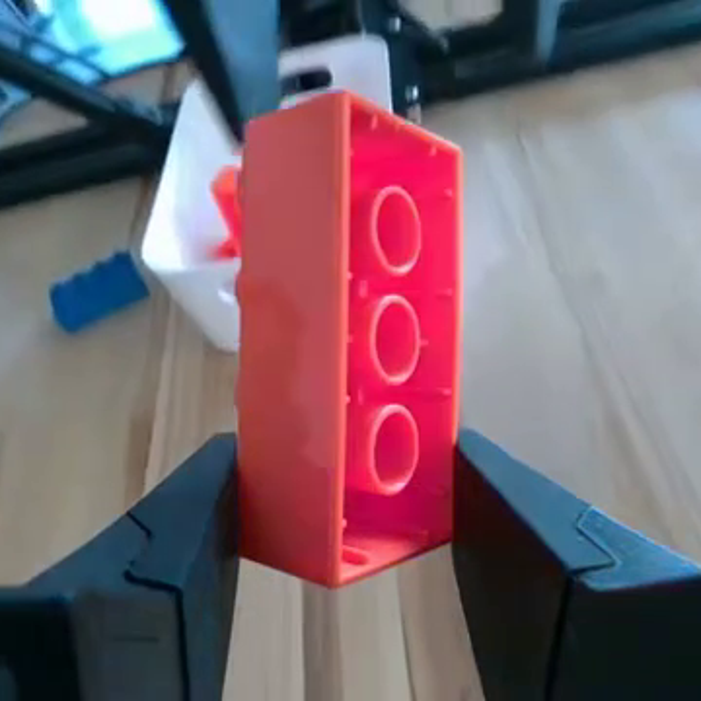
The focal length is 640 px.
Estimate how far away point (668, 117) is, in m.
0.422
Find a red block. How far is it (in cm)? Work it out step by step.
Pixel: (310, 419)
Edge pixels: (349, 94), (349, 581)
Size in pixels = 581 - 94 = 487 px
Actual size ≈ 6.6 cm
Distance = focal length * actual size / size in pixels = 640 * 6.6 / 487 = 8.7 cm
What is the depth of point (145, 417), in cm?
38.3
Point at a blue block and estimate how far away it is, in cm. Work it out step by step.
Pixel: (106, 289)
Edge pixels: (84, 270), (106, 314)
Size in pixels = sqrt((106 - 84)^2 + (314 - 270)^2) = 49 px
Actual size ≈ 3.4 cm
Distance = focal length * actual size / size in pixels = 640 * 3.4 / 49 = 44.4 cm
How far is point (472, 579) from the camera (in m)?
0.082
